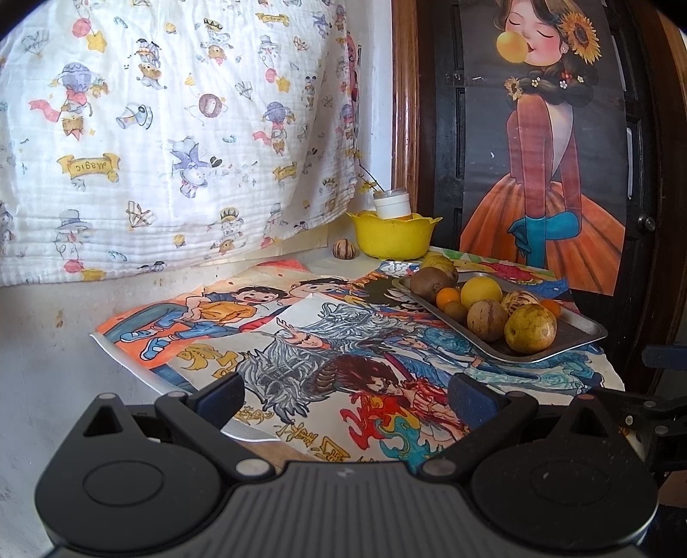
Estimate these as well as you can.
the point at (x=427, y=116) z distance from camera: 89 centimeters
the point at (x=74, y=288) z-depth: 25 centimeters
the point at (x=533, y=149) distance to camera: 81 centimeters
